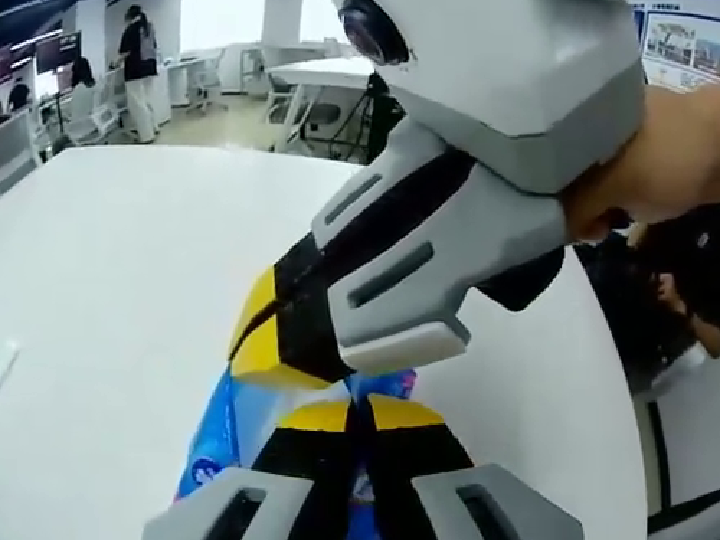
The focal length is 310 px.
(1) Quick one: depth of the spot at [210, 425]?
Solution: 4.1 in
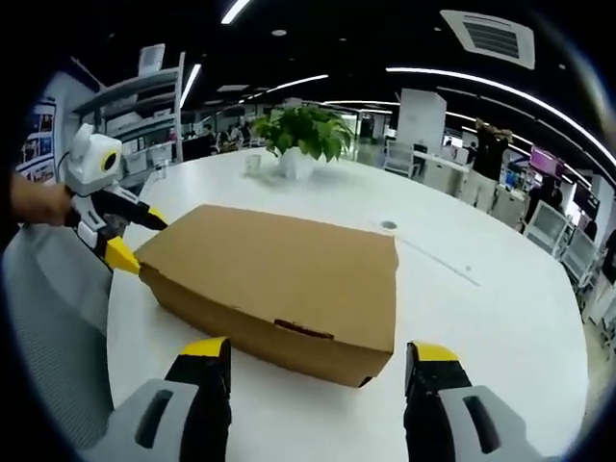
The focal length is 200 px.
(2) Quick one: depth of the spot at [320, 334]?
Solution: 4.9 in
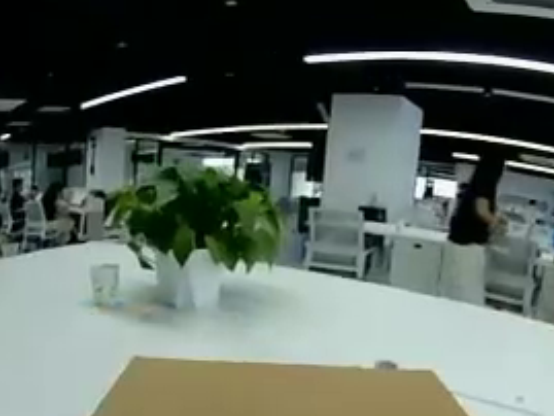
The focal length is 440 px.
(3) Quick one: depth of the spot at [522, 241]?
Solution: 99.5 in
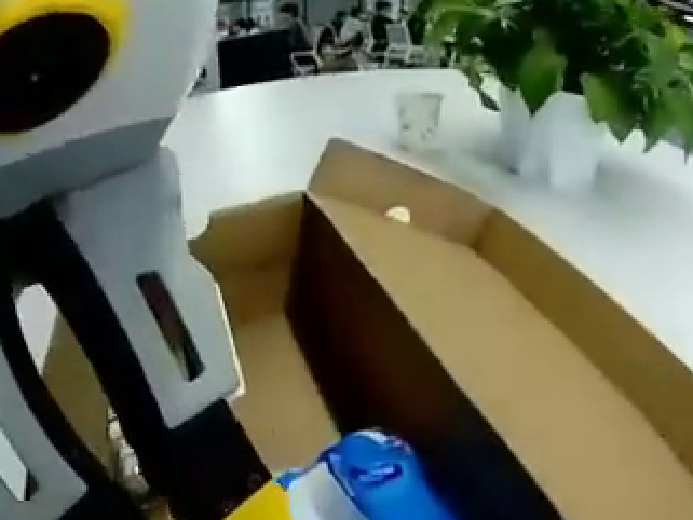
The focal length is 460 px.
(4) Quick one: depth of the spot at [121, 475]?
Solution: 7.5 in
